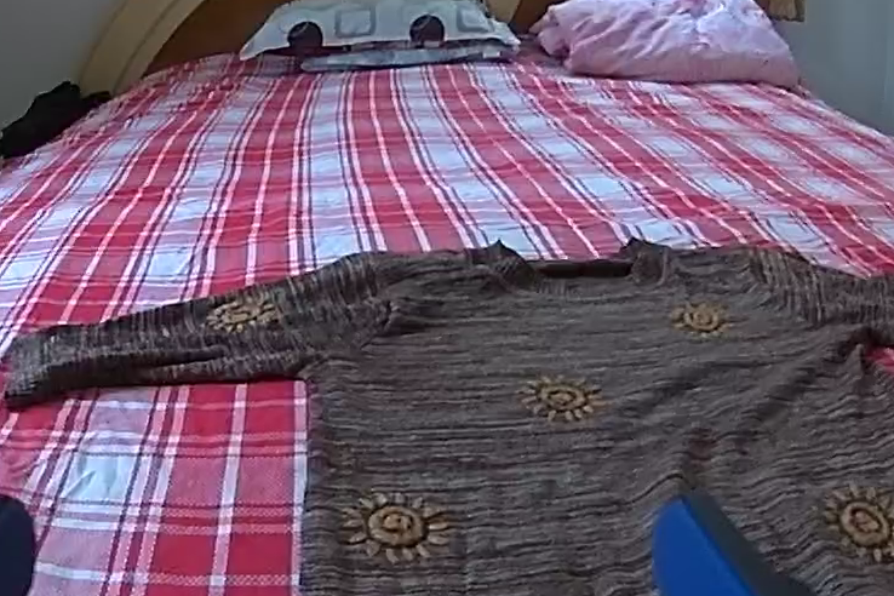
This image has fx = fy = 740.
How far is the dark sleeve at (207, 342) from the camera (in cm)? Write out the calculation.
Physical size ≈ 30.1 cm
Endpoints: (6, 390), (384, 301)
Apparent size = √((384 − 6)² + (390 − 301)²) = 388 px
Depth = focal length × physical size / apparent size = 740 × 30.1 / 388 = 57.4 cm
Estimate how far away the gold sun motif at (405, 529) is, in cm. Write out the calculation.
Physical size ≈ 5.9 cm
Endpoints: (341, 518), (450, 537)
Apparent size = √((450 − 341)² + (537 − 518)²) = 111 px
Depth = focal length × physical size / apparent size = 740 × 5.9 / 111 = 39.3 cm
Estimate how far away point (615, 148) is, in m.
0.992
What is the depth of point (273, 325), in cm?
59.1
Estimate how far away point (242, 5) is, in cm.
194.2
